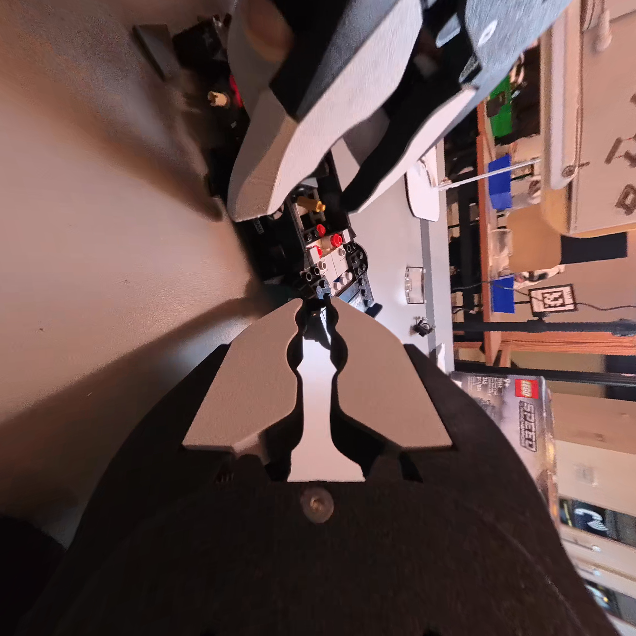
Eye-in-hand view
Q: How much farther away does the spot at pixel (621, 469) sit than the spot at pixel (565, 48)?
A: 129.5 inches
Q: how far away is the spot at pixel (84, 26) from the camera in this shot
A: 3.5 inches
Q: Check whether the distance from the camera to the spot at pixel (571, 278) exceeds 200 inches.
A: no
